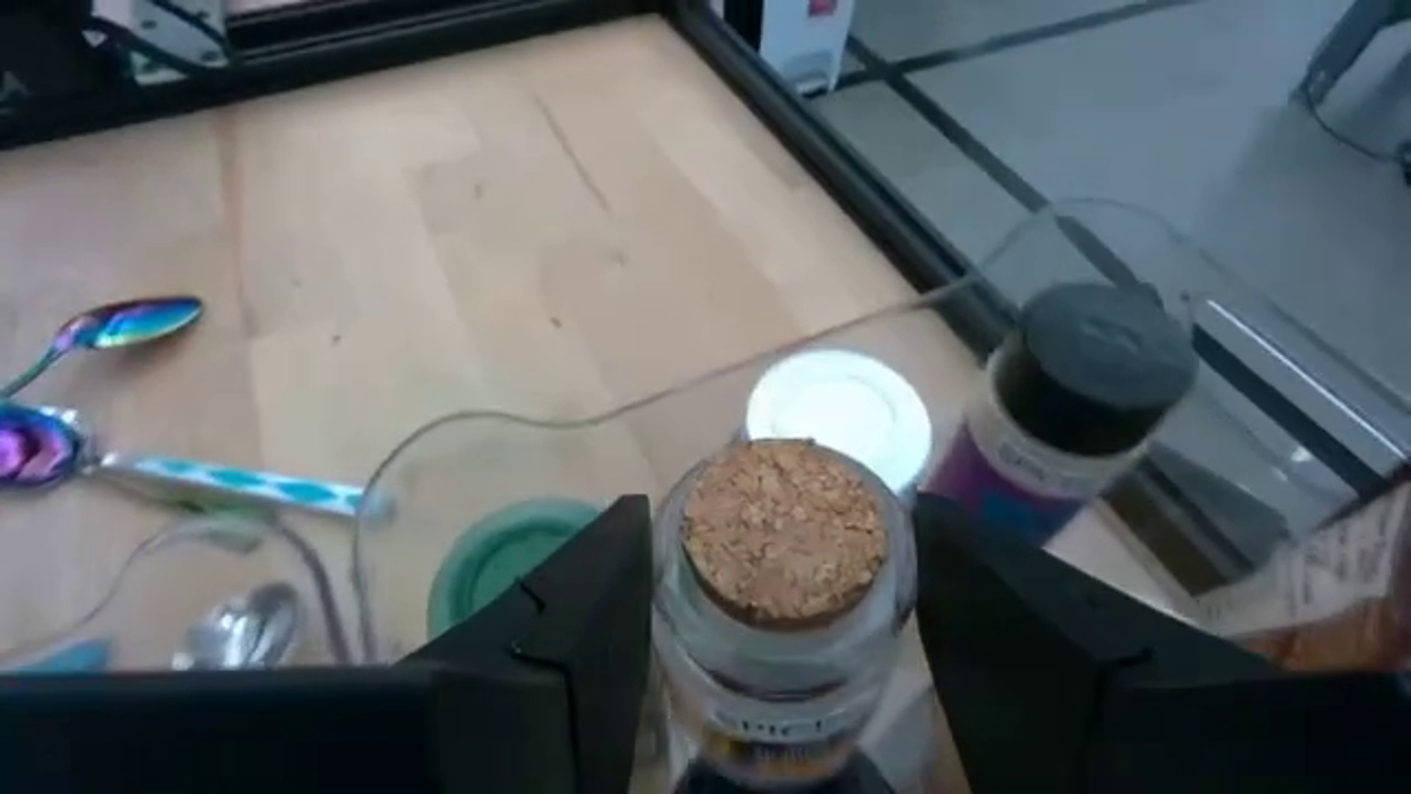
Is the cork lid at pixel (788,578) or is the white lid at pixel (838,409) the farther one from the camera? white lid
Find the depth of the black-capped bottle. I need it in mm. A rough figure will do. 179
Edge to edge, how wide is the cork lid at pixel (788,578), in mm? A rough figure will do. 28
